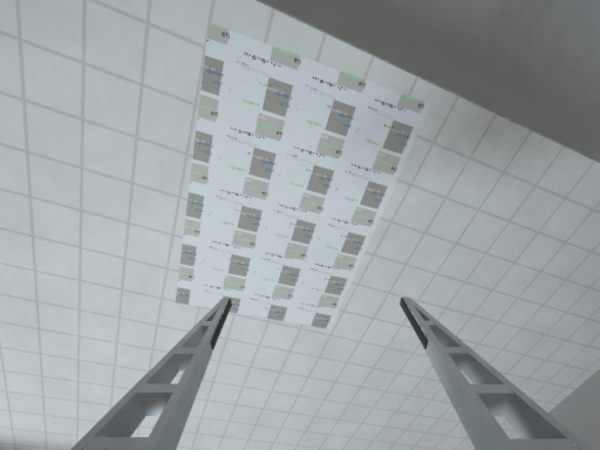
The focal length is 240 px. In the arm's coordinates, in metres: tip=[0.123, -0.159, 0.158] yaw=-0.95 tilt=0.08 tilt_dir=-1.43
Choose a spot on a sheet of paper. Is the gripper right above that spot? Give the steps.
Sheet of paper: pixel (286, 179)
Spot straight below the gripper: (300, 216)
Gap right in the picture ≈ -0.014 m
Gap up in the picture ≈ 0.042 m
Picture right, in the arm's axes = (cos(yaw), sin(yaw)) = (cos(-0.95), sin(-0.95)) = (0.582, -0.813)
Picture up, in the arm's axes = (-sin(yaw), cos(yaw)) = (0.813, 0.582)
Move = gap right × picture right + gap up × picture up = -0.014 × (0.582, -0.813) + 0.042 × (0.813, 0.582) = (0.026, 0.036) m
Target = tip + move = (0.123, -0.159) + (0.026, 0.036) = (0.149, -0.123) m
Distance to move = √(0.026² + 0.036²) = 0.044 m
Lined up (within 0.02 m)? 0.044 ≥ 0.02, so no
